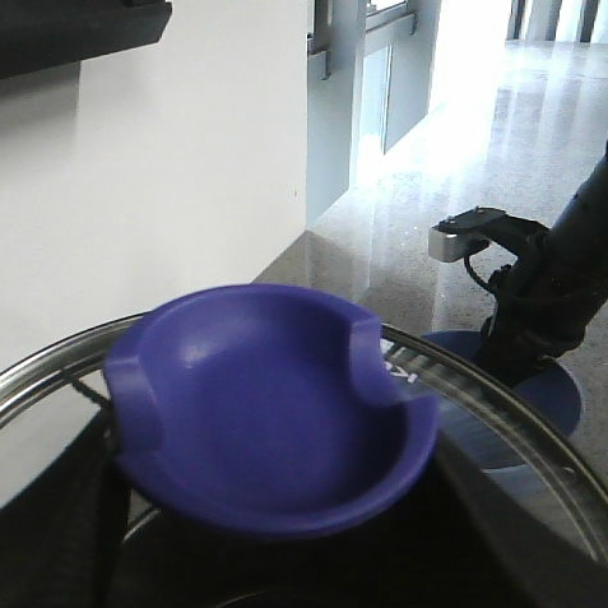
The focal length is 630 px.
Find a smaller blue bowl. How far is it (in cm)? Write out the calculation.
Location: (268, 426)
Endpoints: (118, 435), (403, 391)
Apparent size = sqrt((403 - 118)^2 + (435 - 391)^2) = 288 px
True size ≈ 4.8 cm
Depth = focal length * true size / apparent size = 630 * 4.8 / 288 = 10.5 cm
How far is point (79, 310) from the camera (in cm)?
47.5
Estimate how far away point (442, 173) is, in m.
1.049
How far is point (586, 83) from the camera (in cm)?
162.4
